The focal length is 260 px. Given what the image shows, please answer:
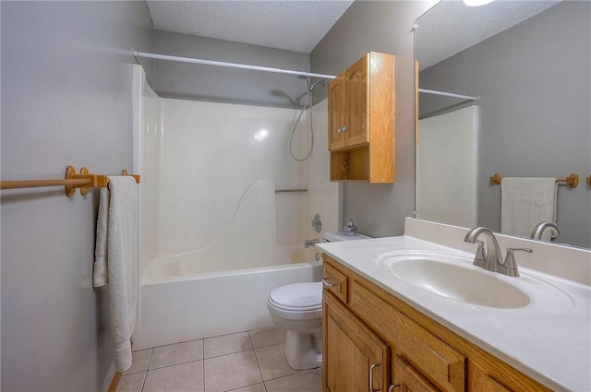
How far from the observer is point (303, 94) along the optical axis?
2838 mm

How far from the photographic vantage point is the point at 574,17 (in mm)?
775

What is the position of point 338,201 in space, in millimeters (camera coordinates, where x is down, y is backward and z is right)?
(47, -2184, 367)

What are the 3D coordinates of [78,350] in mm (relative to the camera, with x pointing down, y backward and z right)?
(580, -962, -815)

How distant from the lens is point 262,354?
5.40 feet

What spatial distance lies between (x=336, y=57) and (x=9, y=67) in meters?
2.15

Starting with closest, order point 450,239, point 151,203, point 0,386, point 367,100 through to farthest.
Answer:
point 0,386 → point 450,239 → point 367,100 → point 151,203

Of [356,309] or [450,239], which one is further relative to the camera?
[450,239]

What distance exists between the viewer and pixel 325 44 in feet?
8.07

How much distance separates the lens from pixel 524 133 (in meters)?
0.90

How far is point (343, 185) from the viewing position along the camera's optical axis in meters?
2.14

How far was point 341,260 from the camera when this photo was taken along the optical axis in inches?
40.0

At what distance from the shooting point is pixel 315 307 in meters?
1.44

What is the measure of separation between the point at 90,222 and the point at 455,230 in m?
1.56

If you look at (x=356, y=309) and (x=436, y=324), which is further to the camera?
(x=356, y=309)

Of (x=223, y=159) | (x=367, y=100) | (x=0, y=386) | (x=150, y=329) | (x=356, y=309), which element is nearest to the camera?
(x=0, y=386)

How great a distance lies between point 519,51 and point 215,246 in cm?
247

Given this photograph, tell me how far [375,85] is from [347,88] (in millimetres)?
225

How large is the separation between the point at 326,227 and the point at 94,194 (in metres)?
1.73

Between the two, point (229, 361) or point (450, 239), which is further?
point (229, 361)

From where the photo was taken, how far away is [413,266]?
3.41ft

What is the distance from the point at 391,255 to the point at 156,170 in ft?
6.81

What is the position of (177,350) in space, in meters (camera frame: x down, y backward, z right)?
(1.02, -1.68, -0.78)
